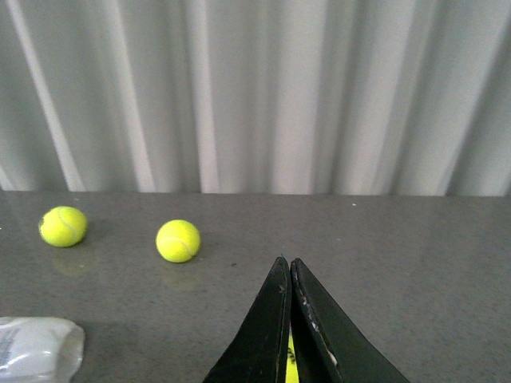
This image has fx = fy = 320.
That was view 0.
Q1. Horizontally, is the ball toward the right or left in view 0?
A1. Left

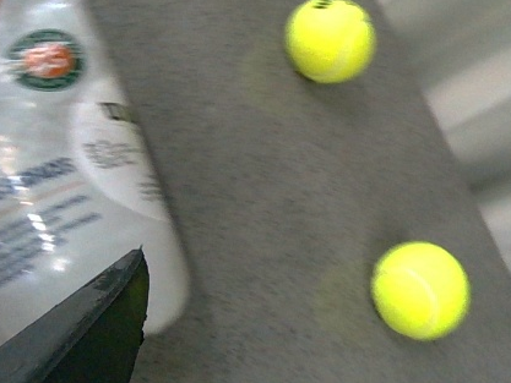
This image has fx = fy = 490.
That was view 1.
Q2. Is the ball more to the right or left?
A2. Right

